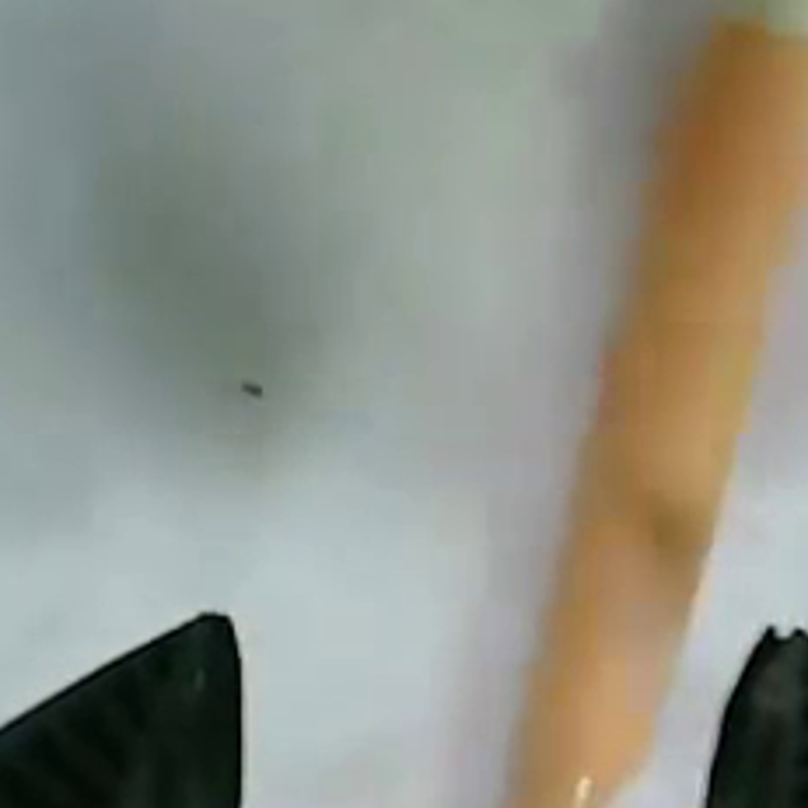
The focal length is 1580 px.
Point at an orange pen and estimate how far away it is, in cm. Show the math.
Pixel: (645, 543)
Edges: (554, 594), (686, 627)
Apparent size = sqrt((686 - 554)^2 + (627 - 594)^2) = 136 px
True size: about 1.4 cm
Depth = focal length * true size / apparent size = 1580 * 1.4 / 136 = 16.3 cm
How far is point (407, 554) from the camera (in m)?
0.172
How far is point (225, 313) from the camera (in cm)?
15.5
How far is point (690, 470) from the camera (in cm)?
16.1
